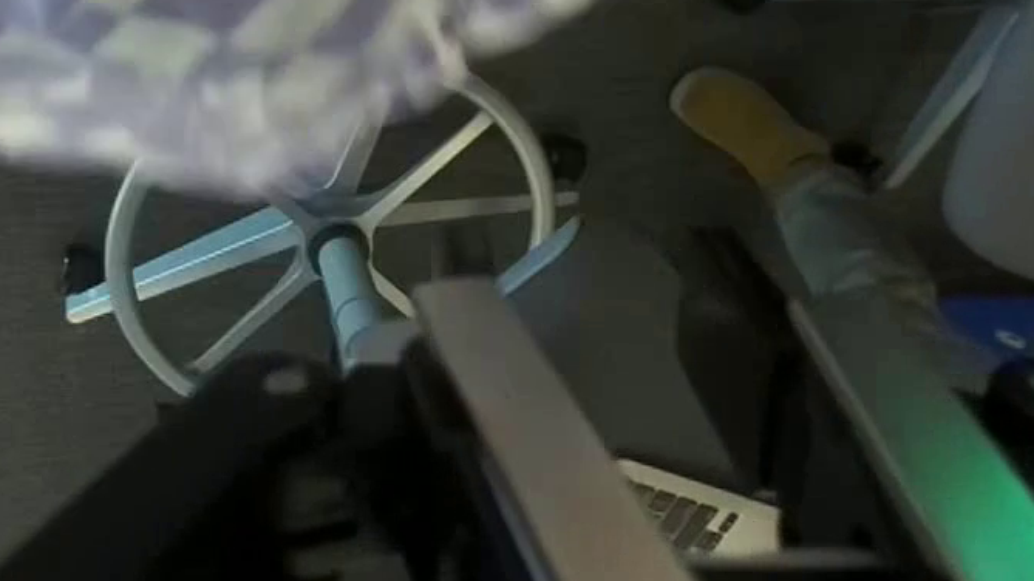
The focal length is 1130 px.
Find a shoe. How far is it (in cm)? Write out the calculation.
Position in the image: (728, 110)
Opposite edges: (685, 75), (803, 171)
Size in the image = √((803 − 685)² + (171 − 75)²) = 152 px
True size ≈ 20.3 cm
Distance from the camera = focal length × true size / size in the image = 1130 × 20.3 / 152 = 150.9 cm
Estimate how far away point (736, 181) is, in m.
1.661
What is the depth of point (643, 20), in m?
1.519
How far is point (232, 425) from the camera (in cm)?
11.3
